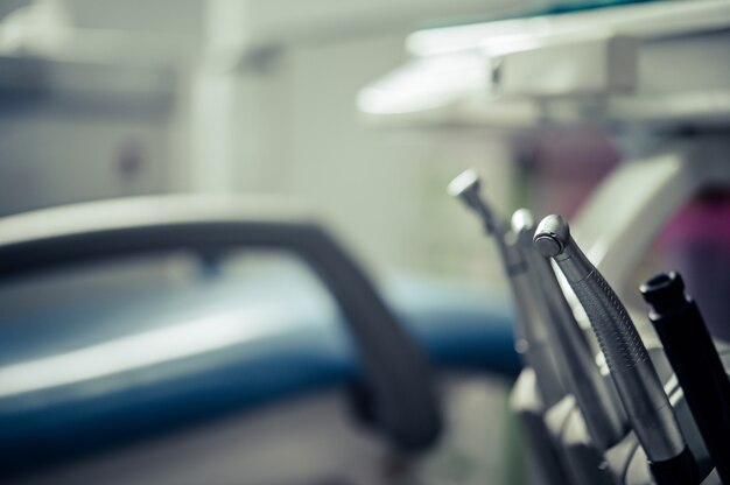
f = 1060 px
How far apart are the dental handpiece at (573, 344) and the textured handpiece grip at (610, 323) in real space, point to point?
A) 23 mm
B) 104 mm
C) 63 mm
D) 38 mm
C) 63 mm
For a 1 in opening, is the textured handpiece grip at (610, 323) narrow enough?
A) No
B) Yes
B) Yes
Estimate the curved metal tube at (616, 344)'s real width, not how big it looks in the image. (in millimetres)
15 mm
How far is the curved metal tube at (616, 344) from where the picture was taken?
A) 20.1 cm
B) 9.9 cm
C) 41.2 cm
C) 41.2 cm
